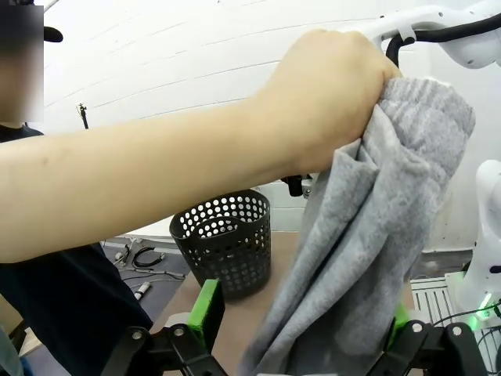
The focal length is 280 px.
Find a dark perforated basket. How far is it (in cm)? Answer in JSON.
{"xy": [221, 235], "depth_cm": 55.1}
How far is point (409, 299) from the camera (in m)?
0.537
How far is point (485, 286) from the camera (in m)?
0.517
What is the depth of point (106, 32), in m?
1.763
